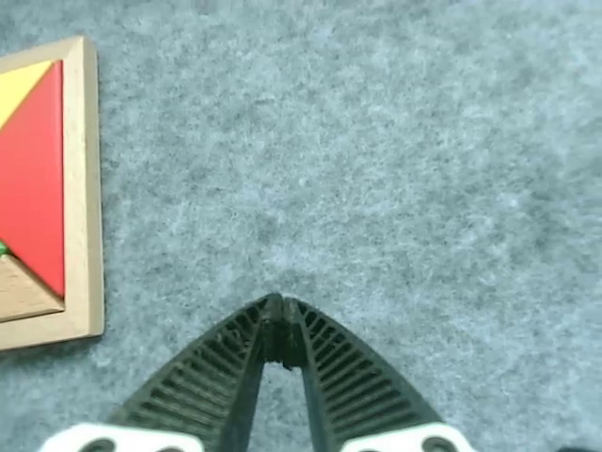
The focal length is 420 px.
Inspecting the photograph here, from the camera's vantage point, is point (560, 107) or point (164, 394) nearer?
point (164, 394)

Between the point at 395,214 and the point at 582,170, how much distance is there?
57 millimetres

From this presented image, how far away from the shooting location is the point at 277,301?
0.399 ft

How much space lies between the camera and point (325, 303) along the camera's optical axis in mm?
139

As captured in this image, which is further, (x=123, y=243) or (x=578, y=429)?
(x=123, y=243)

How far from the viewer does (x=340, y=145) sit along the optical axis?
149 millimetres

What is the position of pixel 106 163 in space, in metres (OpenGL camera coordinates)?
(-0.080, 0.025, -0.167)

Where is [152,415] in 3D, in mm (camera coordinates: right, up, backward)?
(-30, -36, -81)

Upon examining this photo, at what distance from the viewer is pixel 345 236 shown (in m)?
0.142

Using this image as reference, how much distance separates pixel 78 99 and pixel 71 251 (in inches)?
2.35

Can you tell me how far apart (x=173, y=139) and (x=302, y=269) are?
72mm

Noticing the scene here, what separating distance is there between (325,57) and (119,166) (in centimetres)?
8.9

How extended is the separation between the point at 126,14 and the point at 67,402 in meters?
0.155

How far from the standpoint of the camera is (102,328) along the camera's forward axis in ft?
0.500

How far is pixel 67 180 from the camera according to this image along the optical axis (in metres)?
0.158

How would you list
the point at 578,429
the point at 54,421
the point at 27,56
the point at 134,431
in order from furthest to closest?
the point at 27,56
the point at 54,421
the point at 578,429
the point at 134,431

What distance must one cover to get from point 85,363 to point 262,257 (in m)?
0.074

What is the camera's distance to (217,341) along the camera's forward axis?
10.1 cm

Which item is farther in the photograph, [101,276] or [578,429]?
[101,276]

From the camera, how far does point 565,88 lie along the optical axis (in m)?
0.135

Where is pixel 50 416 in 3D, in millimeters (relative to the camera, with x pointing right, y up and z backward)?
(-92, -67, -149)

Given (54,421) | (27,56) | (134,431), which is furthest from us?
(27,56)

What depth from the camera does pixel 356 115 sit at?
0.151 m
